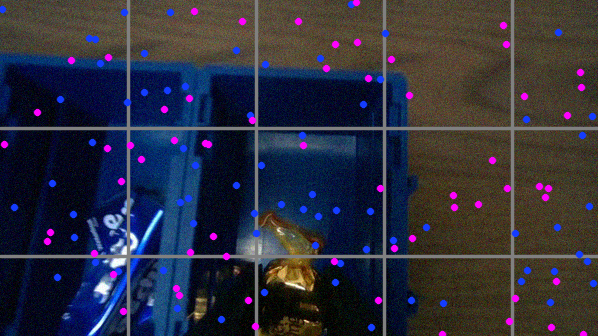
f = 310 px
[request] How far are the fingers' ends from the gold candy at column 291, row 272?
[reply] 1.5 centimetres.
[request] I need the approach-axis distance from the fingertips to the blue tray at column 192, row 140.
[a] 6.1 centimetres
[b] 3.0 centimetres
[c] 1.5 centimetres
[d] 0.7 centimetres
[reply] a
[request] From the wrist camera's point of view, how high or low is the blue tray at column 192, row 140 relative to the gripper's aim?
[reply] Up 1.8 centimetres.
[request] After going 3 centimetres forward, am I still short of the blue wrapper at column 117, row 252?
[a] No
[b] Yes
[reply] b
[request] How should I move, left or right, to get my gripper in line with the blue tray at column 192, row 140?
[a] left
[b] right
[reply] a
